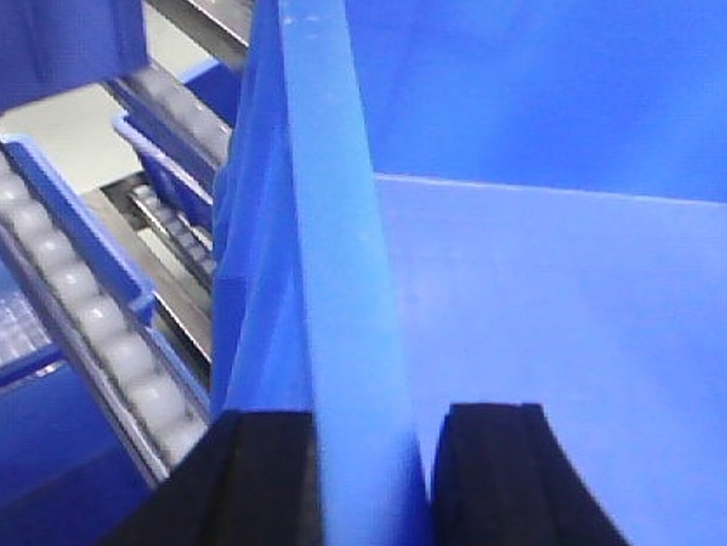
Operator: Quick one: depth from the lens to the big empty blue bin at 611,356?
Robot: 345 mm
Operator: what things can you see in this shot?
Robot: there are some plastic bins, metal rails with rollers, and two dark gripper fingers.
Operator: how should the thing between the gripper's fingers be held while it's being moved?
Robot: firmly by the rim, kept level
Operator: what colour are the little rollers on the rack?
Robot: the rollers are white.
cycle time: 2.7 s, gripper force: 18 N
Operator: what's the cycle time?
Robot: 2.7 s
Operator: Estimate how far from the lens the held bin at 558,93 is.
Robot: 356 mm
